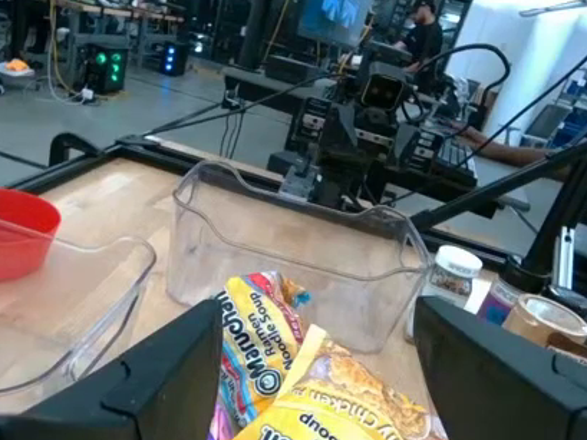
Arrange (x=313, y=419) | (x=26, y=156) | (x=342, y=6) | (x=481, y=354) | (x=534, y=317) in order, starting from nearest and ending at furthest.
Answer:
(x=481, y=354) → (x=313, y=419) → (x=534, y=317) → (x=342, y=6) → (x=26, y=156)

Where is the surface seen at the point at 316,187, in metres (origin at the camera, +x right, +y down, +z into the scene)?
(0.037, -0.055, 0.783)

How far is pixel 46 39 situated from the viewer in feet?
12.654

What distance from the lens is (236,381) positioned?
1.141ft

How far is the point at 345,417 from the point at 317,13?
1147mm

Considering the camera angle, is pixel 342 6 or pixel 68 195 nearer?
pixel 68 195

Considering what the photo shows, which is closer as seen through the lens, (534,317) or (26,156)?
(534,317)

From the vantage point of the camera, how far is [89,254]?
48.5cm

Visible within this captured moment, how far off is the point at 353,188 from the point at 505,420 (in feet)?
2.369

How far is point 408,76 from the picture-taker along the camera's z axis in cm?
58.9

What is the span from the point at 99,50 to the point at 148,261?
4.041 meters

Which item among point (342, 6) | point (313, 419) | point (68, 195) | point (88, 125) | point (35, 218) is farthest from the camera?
point (88, 125)

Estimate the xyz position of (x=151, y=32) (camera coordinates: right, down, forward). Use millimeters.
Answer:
(-1390, -1832, 4502)

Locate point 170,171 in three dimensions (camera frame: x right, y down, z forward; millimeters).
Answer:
(-211, -83, 787)

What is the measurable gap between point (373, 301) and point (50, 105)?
3.833 metres

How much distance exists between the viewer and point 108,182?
2.206 feet

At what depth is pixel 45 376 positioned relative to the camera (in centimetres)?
31.0

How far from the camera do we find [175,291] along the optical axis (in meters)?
0.455

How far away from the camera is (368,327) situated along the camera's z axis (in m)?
0.477

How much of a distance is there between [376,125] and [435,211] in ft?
0.848

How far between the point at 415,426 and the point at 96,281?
315 mm

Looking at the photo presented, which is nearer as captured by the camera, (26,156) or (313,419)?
(313,419)

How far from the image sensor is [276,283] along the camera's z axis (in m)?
0.394
